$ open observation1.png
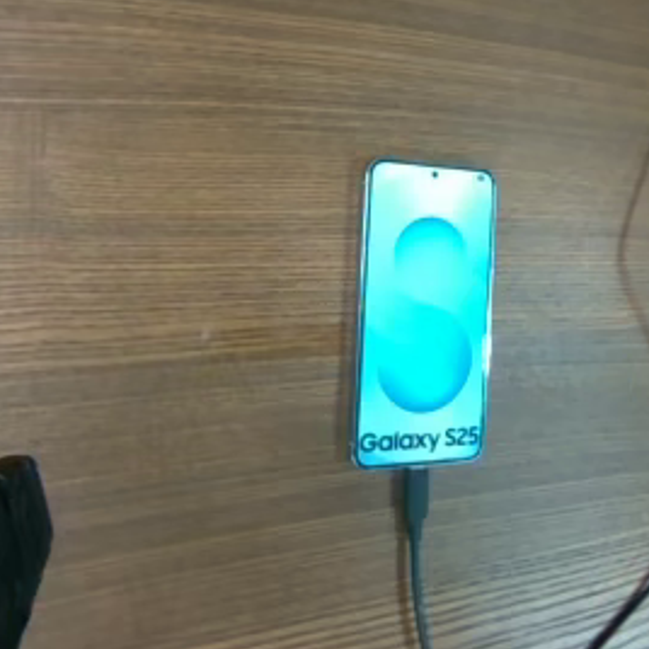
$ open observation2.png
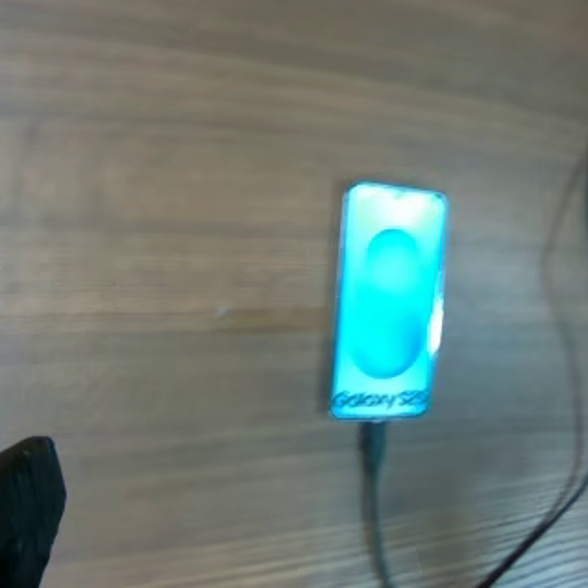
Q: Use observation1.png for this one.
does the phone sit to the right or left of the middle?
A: Right
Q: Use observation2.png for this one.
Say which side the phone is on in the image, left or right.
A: Right
